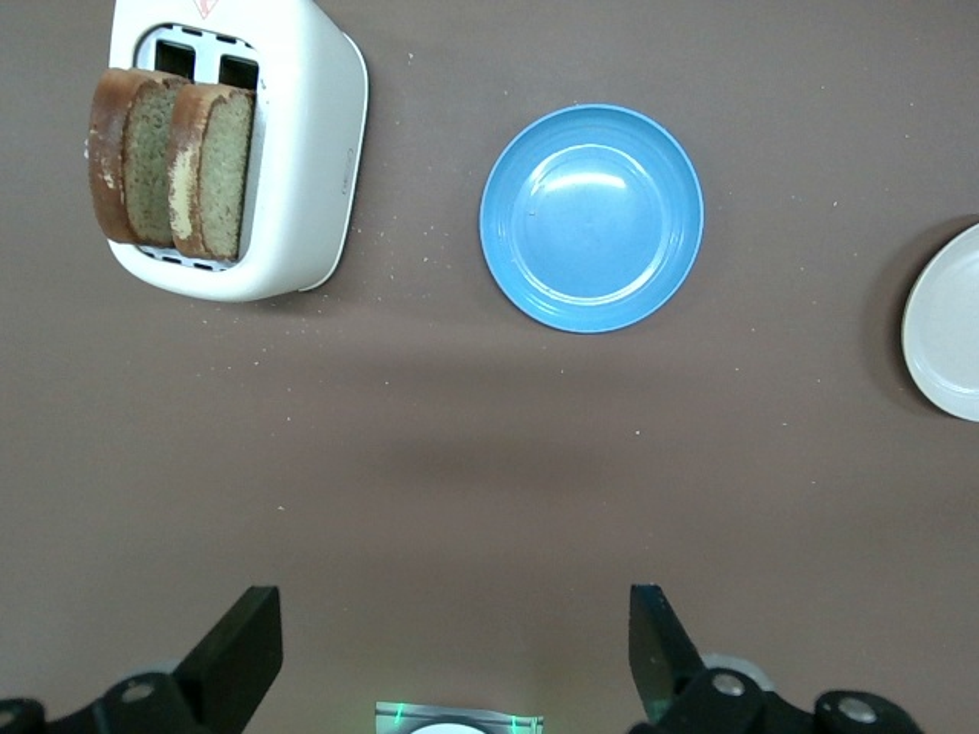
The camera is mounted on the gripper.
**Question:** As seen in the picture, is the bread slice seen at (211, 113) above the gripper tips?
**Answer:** Yes.

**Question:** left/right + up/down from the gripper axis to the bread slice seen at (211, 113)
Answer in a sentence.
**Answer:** The sideways and vertical offset from the gripper's axis to the bread slice seen at (211, 113) is 14.9cm left and 19.4cm up.

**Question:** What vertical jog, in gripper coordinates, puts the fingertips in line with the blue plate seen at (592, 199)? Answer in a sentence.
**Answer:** In the gripper's own frame, the vertical correction needed to align with the blue plate seen at (592, 199) is 18.8cm up.

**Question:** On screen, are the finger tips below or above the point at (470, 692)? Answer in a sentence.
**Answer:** In the photo, the finger tips are above the point at (470, 692).

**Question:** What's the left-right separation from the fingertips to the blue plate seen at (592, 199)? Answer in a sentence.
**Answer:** The horizontal offset in the image from the tool tip to the blue plate seen at (592, 199) is 9.9cm right.

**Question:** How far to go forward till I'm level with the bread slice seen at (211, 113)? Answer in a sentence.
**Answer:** Projected onto the approach axis, the distance from the fingertips to the bread slice seen at (211, 113) comes to 18.5cm.

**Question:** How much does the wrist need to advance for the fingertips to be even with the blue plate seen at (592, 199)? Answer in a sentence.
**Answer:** The axial distance from the jaws to the blue plate seen at (592, 199) is 39.2cm.

